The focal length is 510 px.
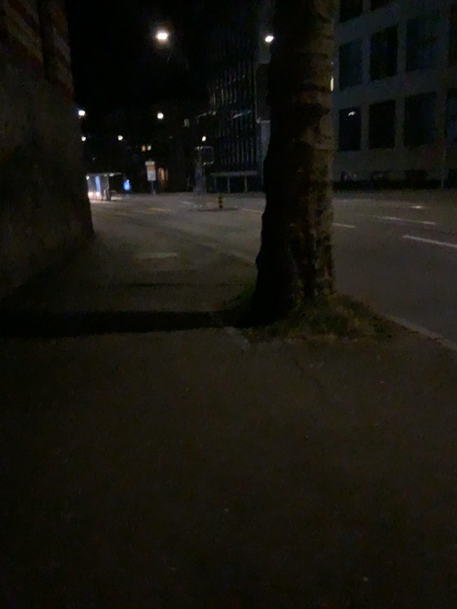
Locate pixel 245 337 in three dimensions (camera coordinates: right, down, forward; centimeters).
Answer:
(16, 36, 461)

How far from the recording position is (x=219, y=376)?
12.6 ft

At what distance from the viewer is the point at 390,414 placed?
324 centimetres

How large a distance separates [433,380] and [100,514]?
2568 millimetres

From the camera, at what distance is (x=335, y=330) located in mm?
4594

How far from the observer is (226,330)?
15.9ft

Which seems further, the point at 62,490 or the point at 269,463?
the point at 269,463

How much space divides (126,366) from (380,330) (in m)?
2.32

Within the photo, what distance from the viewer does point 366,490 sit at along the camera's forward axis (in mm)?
2469

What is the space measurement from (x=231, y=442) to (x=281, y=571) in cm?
99

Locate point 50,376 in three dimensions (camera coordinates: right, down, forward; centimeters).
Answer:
(-136, 60, 391)

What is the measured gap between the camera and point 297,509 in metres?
2.33

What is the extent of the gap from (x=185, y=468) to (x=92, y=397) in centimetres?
113

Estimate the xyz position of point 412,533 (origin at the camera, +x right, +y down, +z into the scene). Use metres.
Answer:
(0.79, 1.01, 2.18)

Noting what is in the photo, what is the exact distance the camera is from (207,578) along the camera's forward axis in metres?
1.94

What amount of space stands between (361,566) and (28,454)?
184 cm

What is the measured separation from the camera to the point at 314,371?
386 centimetres

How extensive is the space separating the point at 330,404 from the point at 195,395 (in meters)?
0.92

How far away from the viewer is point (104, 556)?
206cm
